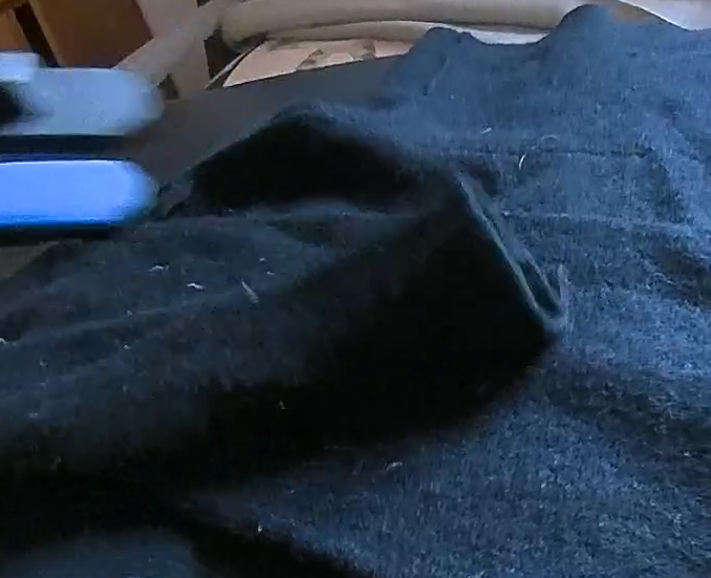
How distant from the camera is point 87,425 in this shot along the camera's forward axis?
0.15 meters

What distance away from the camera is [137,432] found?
150 mm

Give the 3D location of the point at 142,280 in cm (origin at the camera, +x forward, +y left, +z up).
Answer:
(23.0, 7.9, 0.5)

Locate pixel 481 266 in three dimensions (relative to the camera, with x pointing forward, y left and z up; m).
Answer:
(0.137, -0.027, 0.005)

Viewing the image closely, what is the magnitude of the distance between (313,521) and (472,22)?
2.045ft

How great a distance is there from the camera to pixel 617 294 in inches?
6.42

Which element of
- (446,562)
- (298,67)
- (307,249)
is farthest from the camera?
(298,67)

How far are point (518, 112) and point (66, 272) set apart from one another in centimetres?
20.3

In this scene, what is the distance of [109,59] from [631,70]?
1.35 metres

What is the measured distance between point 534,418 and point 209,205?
0.18 m

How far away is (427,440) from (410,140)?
14.1cm

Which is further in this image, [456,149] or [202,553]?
[456,149]

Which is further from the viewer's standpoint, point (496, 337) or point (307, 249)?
point (307, 249)

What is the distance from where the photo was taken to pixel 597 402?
13.7cm

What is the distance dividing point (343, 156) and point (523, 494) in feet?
0.52

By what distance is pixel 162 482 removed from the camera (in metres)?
0.16

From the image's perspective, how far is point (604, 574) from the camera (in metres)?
0.11

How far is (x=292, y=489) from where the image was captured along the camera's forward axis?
145 mm

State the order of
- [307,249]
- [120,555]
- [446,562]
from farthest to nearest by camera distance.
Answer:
[307,249] → [120,555] → [446,562]

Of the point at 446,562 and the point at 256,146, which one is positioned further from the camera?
the point at 256,146

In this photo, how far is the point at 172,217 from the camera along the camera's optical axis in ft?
0.89

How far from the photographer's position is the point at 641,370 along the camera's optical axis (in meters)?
0.14

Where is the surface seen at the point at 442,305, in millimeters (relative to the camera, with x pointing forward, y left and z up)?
(142, -19, -4)
